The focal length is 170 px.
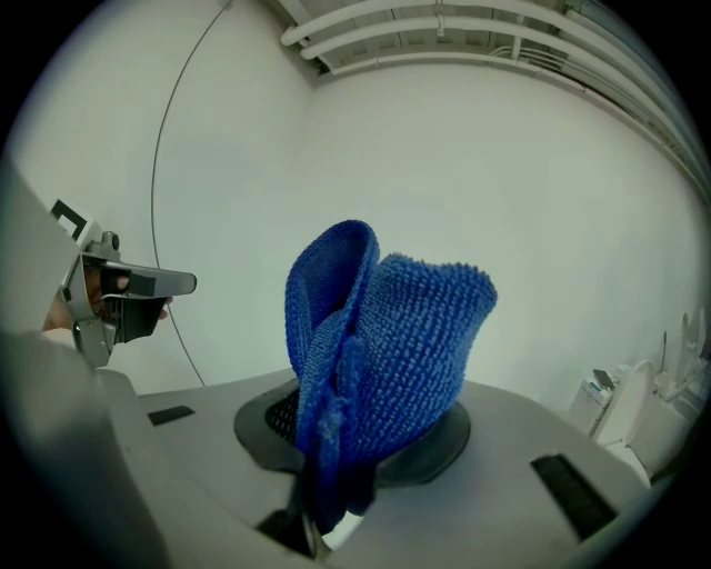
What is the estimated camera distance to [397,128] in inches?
28.03

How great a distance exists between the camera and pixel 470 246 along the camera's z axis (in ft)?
2.210

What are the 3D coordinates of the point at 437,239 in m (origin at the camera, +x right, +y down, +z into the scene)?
(0.376, -0.194, 0.721)

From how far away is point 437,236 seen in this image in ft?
2.361

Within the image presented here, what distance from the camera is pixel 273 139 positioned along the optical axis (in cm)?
72.4

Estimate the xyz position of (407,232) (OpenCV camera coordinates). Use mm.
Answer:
(243, -230, 761)

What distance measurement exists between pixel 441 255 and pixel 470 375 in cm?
64.7

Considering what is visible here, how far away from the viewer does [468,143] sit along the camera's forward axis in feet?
2.006

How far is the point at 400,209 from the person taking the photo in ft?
2.492

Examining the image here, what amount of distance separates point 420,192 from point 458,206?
0.189 m

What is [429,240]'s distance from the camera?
0.733m

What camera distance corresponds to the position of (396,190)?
0.756 m

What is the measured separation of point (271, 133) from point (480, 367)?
1689mm

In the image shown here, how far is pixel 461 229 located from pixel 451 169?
0.306 meters

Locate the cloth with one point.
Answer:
(377, 333)
